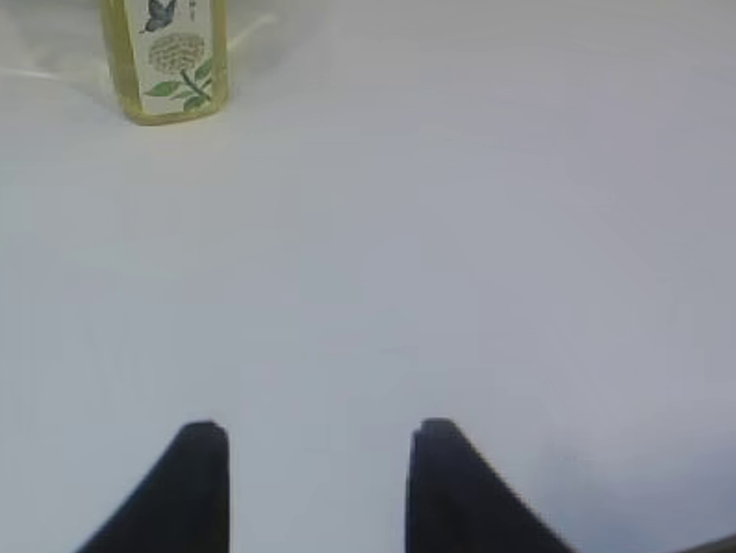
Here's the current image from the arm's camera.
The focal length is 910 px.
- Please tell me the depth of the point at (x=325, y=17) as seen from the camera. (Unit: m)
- Looks like 0.550 meters.
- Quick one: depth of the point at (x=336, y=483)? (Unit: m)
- The point at (x=336, y=483) sits about 0.375 meters away.
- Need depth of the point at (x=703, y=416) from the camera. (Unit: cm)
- Around 41.0 centimeters.
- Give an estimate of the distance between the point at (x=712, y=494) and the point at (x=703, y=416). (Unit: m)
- They're about 0.036 meters apart.
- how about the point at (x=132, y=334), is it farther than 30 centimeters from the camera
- Yes.
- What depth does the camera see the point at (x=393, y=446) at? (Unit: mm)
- That's 386 millimeters.
